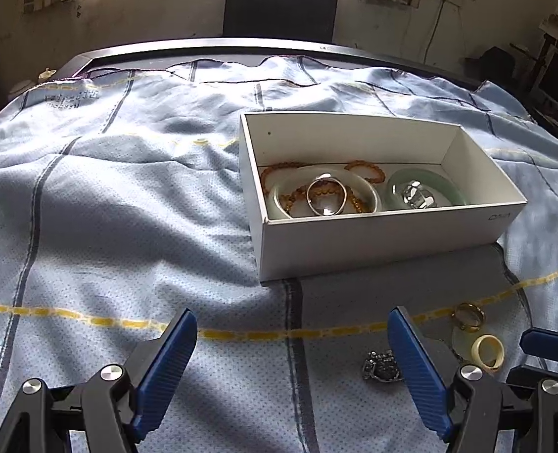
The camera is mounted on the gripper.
Depth to the dark table located at [203, 47], please.
Approximately 42.4 centimetres.

am i right that the blue quilted cloth located at [94, 217] is further from camera than the black chair located at [280, 7]
No

is the white open box located at [384, 252] closer than 7 centimetres to the camera
No

What is the direct line distance between the dark table located at [203, 47] and the black chair located at [280, 7]?
Straight line: 74.8 centimetres.

Which is the more faraway one, the spot at pixel [172, 91] or the spot at pixel [298, 419]?
The spot at pixel [172, 91] is further away.

depth from camera for the spot at pixel [278, 165]
Estimated at 21.6 centimetres.

The spot at pixel [534, 293] is how far from the camera?
Roughly 16.5 centimetres.

The spot at pixel [92, 131] and the spot at pixel [486, 17]: which of them is farther from the lens?
It would be the spot at pixel [486, 17].

